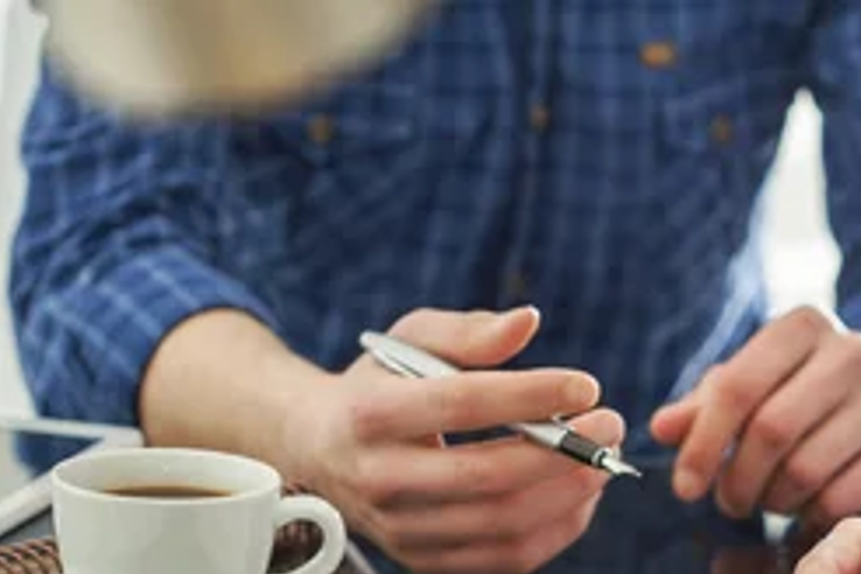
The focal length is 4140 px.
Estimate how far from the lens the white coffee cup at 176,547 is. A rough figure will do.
1.5 metres

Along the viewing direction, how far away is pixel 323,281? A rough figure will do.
2.2 metres

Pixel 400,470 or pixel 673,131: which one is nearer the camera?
pixel 400,470

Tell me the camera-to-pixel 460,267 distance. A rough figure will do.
2.3 metres

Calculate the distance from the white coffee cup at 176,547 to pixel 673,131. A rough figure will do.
0.8 metres

